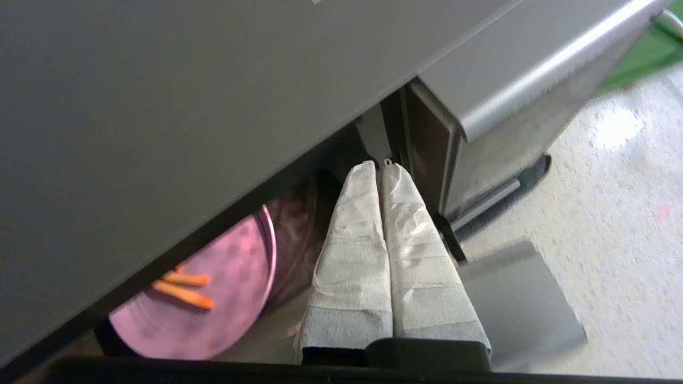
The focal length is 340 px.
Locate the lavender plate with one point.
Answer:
[230, 277]

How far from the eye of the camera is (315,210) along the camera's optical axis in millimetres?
379

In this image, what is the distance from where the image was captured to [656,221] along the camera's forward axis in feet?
1.129

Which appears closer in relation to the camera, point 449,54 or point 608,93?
point 449,54

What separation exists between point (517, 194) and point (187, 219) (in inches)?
14.05

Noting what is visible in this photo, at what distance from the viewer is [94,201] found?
0.458ft

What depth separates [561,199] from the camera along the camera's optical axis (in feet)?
1.222

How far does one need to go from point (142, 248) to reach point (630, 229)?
1.418 feet

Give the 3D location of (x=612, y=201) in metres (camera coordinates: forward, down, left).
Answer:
(0.359, 0.008, -0.288)

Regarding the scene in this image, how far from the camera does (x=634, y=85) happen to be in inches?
15.33

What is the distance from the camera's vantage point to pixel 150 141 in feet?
0.465

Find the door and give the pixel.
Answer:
(513, 90)

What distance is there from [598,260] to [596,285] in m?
0.026

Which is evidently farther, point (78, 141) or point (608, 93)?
point (608, 93)

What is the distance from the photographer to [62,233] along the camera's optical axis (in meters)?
0.139

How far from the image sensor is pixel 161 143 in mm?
141

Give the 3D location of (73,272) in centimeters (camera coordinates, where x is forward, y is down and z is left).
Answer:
(13.4, 3.1, 10.4)

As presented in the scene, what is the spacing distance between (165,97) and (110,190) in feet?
0.145
